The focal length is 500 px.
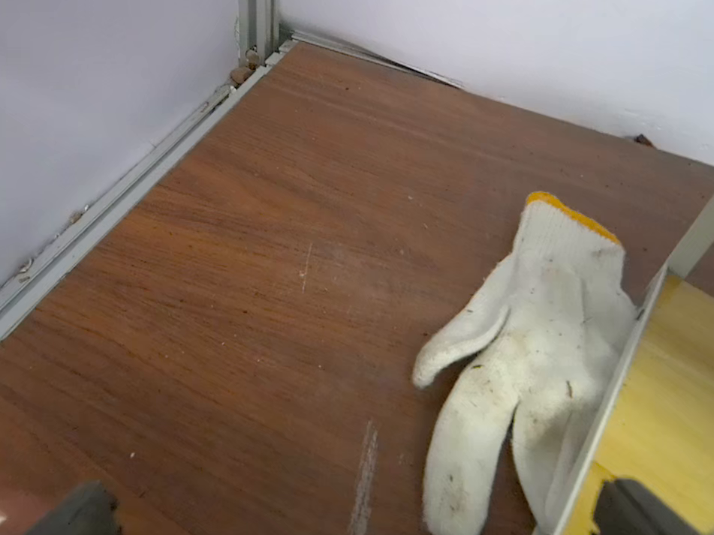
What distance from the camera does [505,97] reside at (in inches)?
18.29

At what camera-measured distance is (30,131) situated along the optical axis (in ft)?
0.955

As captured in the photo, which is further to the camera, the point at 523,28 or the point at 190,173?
the point at 523,28

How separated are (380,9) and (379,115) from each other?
0.394ft

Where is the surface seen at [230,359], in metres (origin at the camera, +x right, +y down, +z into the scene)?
(-0.062, 0.041, 0.249)

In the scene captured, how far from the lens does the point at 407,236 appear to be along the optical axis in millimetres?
317

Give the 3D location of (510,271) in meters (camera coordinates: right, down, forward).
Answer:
(0.088, 0.001, 0.293)

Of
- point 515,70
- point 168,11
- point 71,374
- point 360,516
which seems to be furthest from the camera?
point 515,70

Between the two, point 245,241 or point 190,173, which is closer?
point 245,241

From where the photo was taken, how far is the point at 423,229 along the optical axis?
0.323 meters

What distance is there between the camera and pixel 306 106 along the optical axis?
39.4cm

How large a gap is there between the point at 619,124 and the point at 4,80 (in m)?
0.466

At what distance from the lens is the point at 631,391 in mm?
243

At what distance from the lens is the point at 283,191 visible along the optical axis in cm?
32.8

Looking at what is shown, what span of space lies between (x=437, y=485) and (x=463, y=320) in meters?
0.078

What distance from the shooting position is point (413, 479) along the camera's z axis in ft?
0.740

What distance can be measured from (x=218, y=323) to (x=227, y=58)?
307 mm
